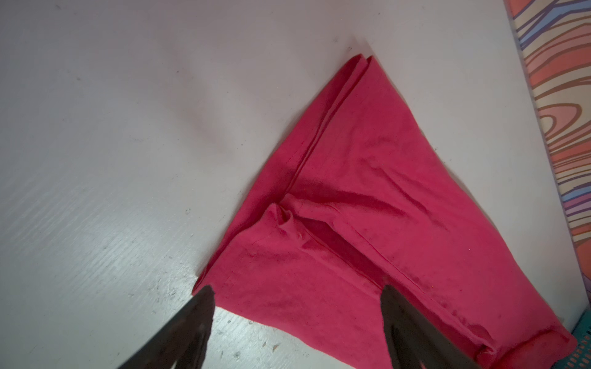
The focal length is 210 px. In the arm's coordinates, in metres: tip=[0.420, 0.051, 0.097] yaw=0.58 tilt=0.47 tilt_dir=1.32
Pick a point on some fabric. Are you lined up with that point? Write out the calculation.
Fabric: at (355, 217)
Spot straight below the gripper: (261, 234)
Gap right in the picture ≈ 0.087 m
Gap up in the picture ≈ 0.005 m
Picture right, in the arm's axes = (cos(yaw), sin(yaw)) = (cos(0.58), sin(0.58)) = (0.836, 0.548)
Picture up, in the arm's axes = (-sin(yaw), cos(yaw)) = (-0.548, 0.836)
Move = gap right × picture right + gap up × picture up = 0.087 × (0.836, 0.548) + 0.005 × (-0.548, 0.836) = (0.070, 0.052) m
New position = tip + move = (0.420, 0.051) + (0.070, 0.052) = (0.490, 0.103) m
Length of the move = √(0.070² + 0.052²) = 0.087 m
Lined up (within 0.02 m)? 0.087 ≥ 0.02, so no
